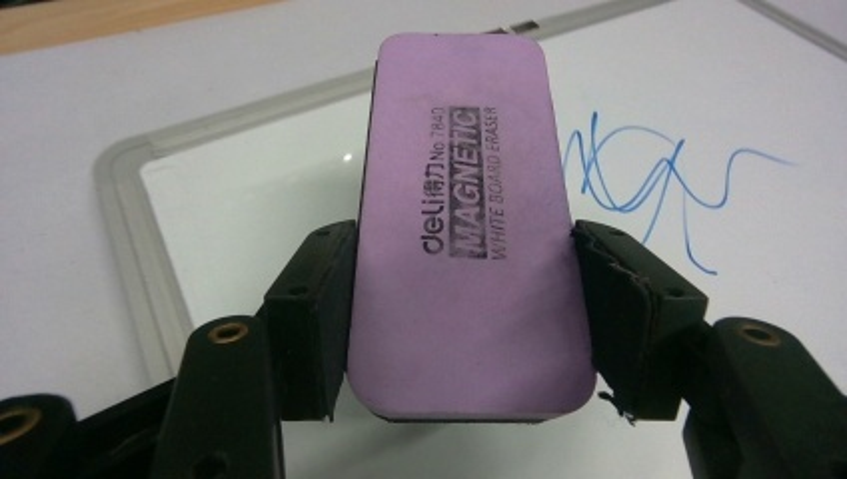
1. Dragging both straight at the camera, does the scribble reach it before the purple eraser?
No.
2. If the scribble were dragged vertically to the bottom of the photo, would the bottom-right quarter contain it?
Yes.
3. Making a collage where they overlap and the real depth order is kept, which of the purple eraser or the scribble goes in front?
The purple eraser.
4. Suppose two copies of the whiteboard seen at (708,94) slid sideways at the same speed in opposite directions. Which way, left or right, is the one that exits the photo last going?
Left.
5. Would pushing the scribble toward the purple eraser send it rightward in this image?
No.
